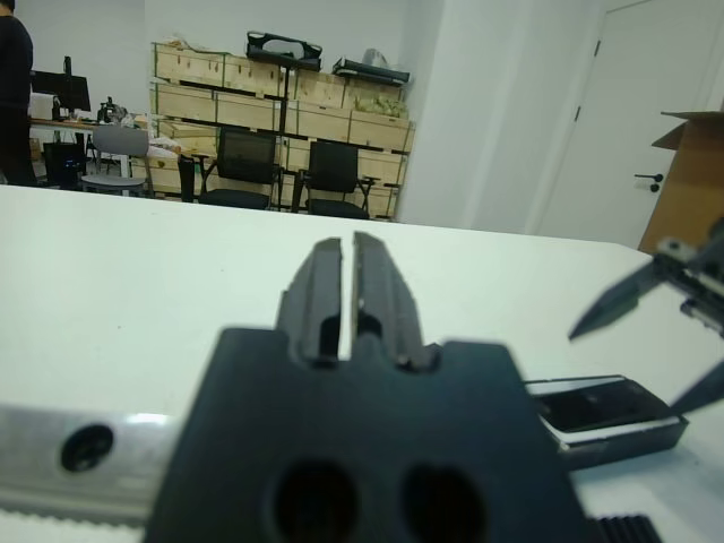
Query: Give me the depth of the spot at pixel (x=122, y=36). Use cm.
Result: The camera is 305.4cm from the spot at pixel (x=122, y=36).
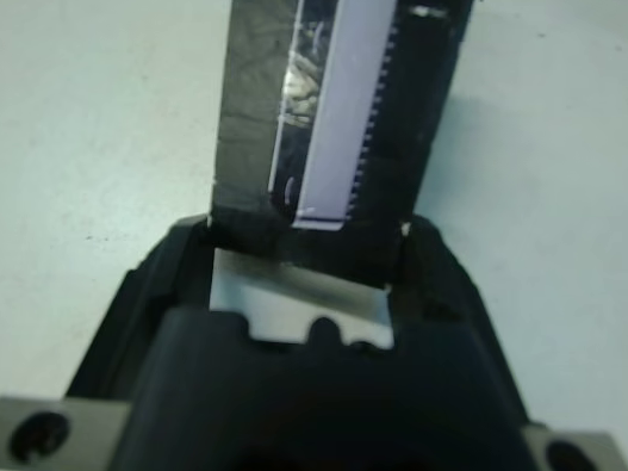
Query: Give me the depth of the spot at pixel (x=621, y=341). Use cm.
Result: The camera is 12.0cm from the spot at pixel (x=621, y=341).
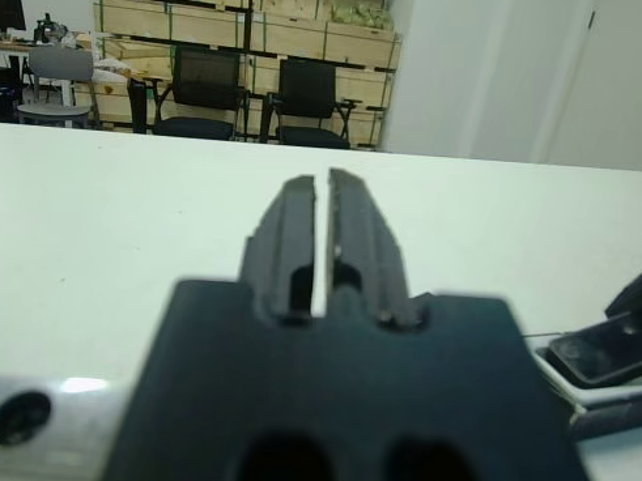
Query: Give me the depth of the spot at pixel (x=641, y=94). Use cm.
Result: The camera is 232.2cm from the spot at pixel (x=641, y=94).
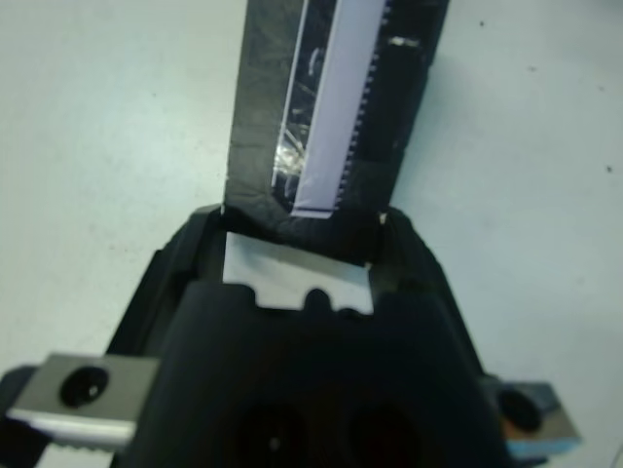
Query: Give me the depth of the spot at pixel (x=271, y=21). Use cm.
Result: The camera is 9.1cm from the spot at pixel (x=271, y=21).
